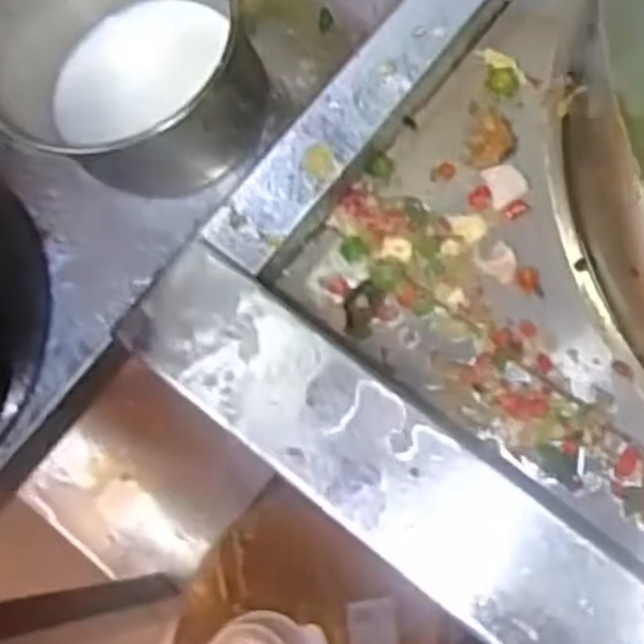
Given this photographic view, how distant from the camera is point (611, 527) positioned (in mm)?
499

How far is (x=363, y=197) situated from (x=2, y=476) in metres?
0.254

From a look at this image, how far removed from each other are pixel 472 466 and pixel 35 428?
245 millimetres

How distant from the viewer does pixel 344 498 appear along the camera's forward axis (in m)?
0.482

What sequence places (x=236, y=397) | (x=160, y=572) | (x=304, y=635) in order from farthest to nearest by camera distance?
(x=160, y=572) → (x=304, y=635) → (x=236, y=397)

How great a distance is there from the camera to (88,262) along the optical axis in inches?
22.01

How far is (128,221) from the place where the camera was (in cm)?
55.6

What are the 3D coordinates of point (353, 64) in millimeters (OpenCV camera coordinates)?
(19, -158, 537)

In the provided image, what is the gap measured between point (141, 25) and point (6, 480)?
0.267 meters

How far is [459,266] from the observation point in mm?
543

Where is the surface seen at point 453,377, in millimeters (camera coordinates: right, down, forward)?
(78, 32, 530)

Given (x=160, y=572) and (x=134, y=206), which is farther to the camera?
(x=160, y=572)

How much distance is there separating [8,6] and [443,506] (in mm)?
354

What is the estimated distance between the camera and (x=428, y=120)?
22.36 inches

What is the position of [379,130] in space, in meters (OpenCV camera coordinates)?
(0.036, -0.121, 0.557)

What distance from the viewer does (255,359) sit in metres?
0.512

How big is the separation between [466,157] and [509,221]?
52 mm

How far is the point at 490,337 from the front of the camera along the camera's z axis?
1.735 feet

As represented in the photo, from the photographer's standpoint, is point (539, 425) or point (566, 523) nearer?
point (566, 523)

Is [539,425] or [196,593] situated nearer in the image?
[539,425]

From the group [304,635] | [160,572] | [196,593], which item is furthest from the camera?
[160,572]

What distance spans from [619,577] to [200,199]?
12.42 inches

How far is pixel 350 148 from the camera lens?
54.1cm
